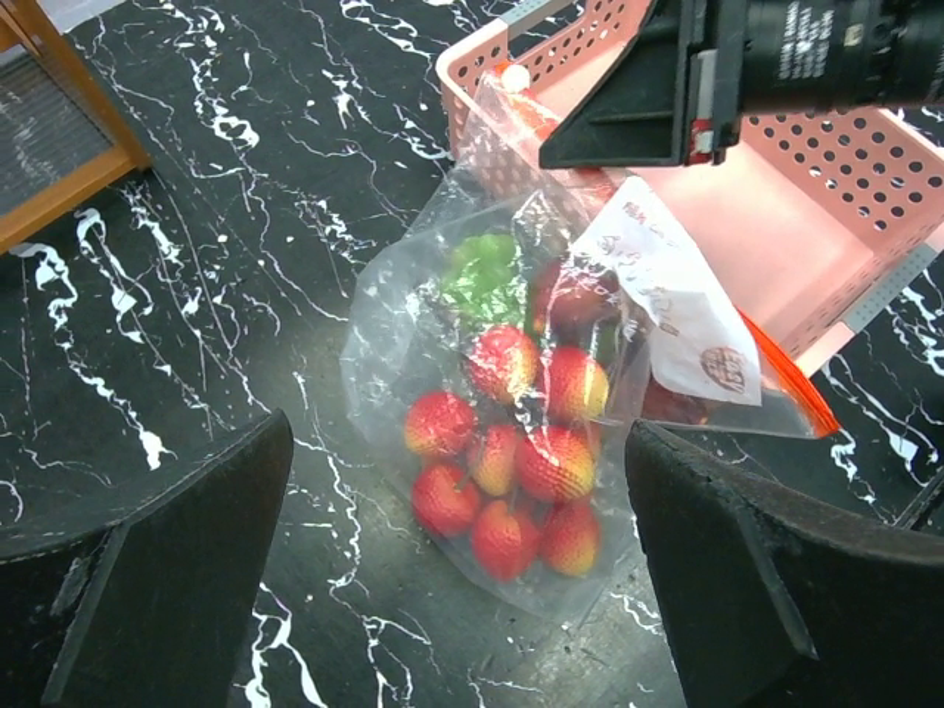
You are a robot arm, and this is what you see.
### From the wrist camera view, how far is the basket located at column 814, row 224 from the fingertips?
40.4 cm

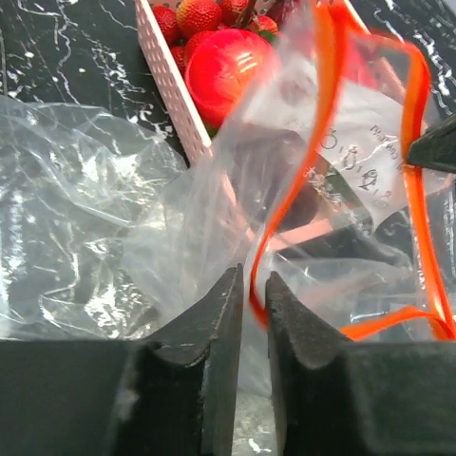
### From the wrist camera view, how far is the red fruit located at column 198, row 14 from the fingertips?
27.3 cm

